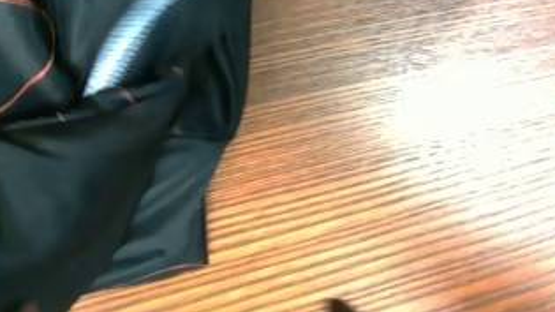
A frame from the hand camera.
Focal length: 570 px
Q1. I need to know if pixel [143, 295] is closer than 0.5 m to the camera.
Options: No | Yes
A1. Yes

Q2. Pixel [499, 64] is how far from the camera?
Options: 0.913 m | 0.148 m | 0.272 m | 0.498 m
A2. 0.272 m

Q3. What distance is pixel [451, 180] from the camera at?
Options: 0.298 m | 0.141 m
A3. 0.298 m

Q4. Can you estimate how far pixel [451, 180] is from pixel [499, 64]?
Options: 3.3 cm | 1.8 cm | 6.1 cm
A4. 6.1 cm

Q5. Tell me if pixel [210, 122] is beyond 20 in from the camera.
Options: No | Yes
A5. No

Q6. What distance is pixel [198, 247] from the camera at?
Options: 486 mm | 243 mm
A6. 243 mm

